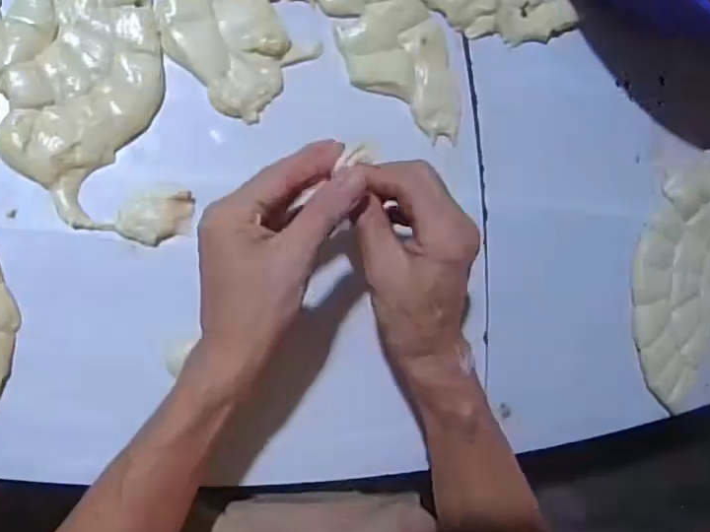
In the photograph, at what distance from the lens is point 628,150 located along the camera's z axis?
1.725ft

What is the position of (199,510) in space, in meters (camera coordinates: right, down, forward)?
(-0.115, 0.203, 0.459)

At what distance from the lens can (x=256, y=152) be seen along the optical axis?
444 millimetres

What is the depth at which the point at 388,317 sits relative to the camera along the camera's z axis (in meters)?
0.359

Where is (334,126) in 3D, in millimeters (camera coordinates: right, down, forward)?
(-14, -107, 464)

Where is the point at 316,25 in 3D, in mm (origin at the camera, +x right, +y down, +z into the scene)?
(-25, -189, 455)

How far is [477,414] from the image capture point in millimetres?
375

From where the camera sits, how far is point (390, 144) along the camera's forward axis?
475 millimetres

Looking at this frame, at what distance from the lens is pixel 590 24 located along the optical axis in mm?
503

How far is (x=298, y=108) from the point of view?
45.5 centimetres

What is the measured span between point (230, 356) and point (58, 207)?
190mm

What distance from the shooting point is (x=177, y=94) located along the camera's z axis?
42.6 centimetres

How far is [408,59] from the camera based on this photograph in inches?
18.12

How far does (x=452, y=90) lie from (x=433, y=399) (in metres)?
0.245
